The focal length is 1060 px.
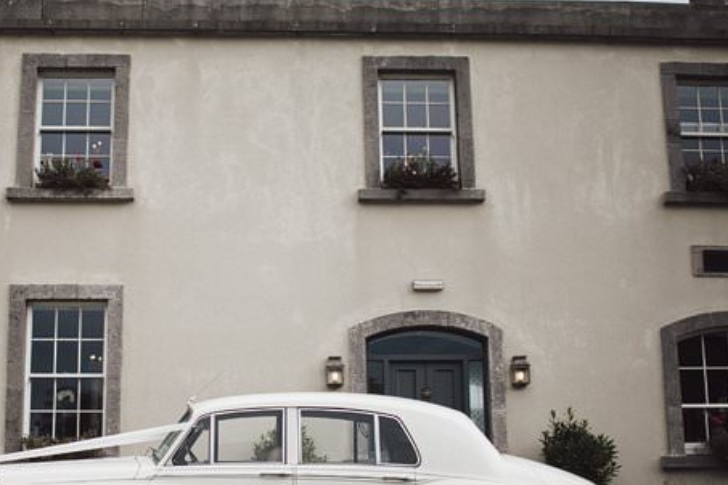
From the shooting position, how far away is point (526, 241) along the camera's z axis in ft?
42.1

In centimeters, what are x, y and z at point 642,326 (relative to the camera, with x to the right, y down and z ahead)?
(326, 100, 1278)

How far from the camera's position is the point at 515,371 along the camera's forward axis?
40.6 feet

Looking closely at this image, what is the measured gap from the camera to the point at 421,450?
7.39 metres

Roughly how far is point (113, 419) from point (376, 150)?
4454 millimetres

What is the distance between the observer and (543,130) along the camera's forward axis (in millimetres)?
13189

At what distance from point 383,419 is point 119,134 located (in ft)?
21.1

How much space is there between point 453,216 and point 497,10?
2664 millimetres

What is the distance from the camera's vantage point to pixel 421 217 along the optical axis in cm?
1269

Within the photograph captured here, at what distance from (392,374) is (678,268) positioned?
3688mm

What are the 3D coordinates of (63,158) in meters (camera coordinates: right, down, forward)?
(-3.59, -1.01, 12.49)

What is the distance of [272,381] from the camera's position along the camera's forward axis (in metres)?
12.1

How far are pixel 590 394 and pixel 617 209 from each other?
7.45 ft

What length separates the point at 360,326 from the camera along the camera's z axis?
12.3m

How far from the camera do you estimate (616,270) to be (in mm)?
12890

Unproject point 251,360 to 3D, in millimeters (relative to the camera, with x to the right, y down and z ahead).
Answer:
(-1297, 1362, 12150)

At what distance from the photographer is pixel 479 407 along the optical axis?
12.4 meters

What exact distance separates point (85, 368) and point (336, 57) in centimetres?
482
